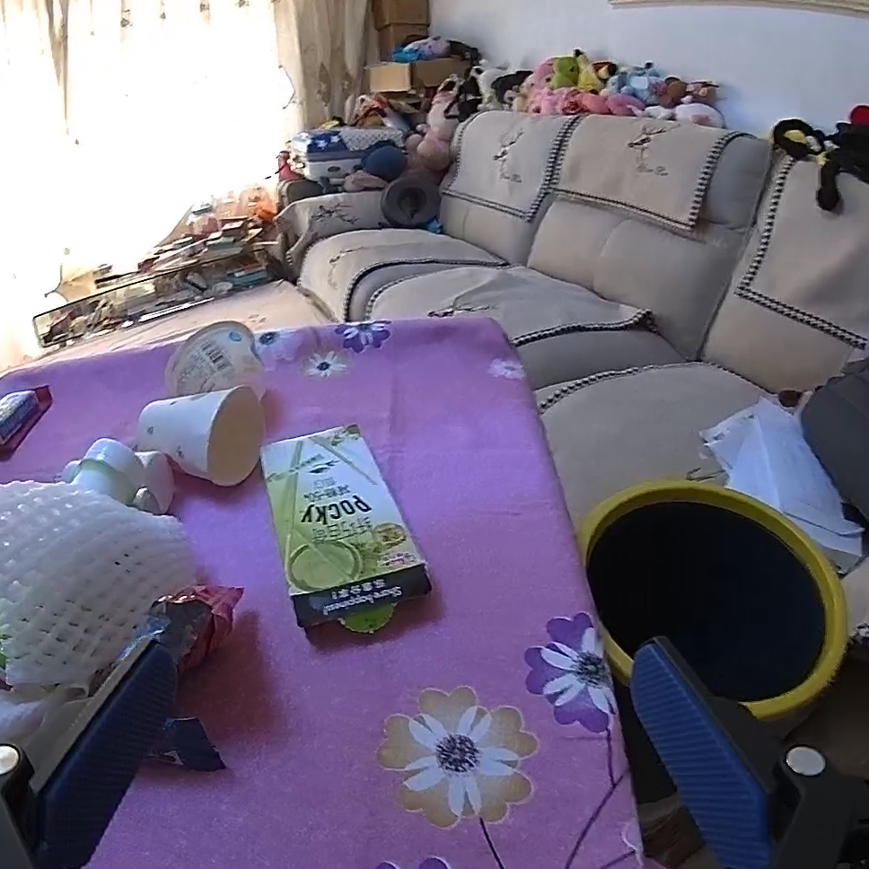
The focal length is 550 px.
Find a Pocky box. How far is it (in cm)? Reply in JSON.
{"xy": [342, 524], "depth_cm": 33.2}
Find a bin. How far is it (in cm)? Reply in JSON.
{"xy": [711, 594], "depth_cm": 46.7}
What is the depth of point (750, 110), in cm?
102.6
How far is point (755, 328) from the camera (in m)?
0.997
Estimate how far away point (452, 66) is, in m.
1.958
